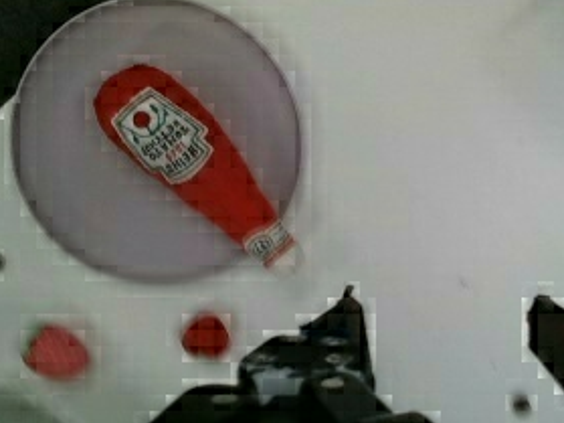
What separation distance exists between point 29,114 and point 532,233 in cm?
44.3

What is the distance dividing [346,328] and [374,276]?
1.331 ft

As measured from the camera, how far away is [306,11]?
53.5 cm

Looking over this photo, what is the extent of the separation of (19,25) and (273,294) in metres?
0.99

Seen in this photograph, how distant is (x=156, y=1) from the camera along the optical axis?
0.52 m

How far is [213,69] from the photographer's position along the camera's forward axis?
21.07 inches

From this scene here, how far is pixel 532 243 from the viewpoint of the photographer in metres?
0.53

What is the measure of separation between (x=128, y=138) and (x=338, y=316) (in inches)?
15.52

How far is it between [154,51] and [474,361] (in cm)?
38.1

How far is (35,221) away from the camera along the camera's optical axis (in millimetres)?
558

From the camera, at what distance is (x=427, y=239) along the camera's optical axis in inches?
21.08

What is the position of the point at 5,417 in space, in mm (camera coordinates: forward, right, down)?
(544, -231, 173)

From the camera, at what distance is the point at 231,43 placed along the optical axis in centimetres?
53.5

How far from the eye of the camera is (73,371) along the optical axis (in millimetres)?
551

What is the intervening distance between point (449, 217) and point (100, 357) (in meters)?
0.33

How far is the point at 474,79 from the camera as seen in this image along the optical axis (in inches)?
20.81

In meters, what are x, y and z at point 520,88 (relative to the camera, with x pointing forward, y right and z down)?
(0.526, 0.206, -0.107)

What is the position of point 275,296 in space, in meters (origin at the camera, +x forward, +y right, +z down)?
(0.546, -0.005, 0.074)
